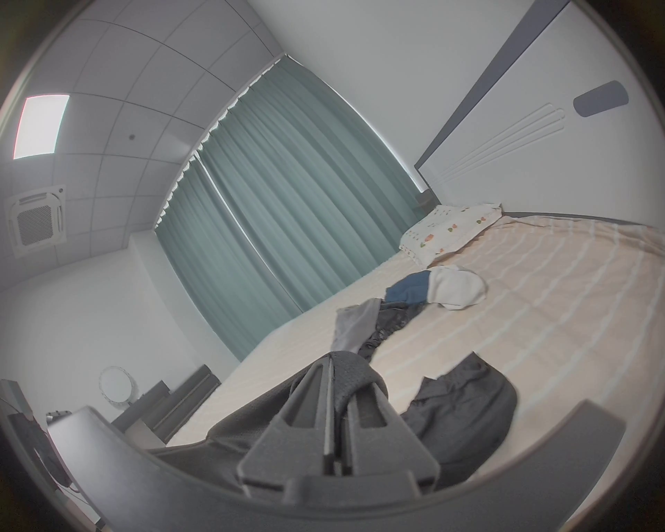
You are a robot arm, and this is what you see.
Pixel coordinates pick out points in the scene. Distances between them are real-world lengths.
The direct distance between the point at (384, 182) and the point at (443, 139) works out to 0.91 metres.
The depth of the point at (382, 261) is 1.67 metres.
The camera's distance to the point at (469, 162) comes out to 0.56 metres.
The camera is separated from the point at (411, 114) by 0.70 metres.
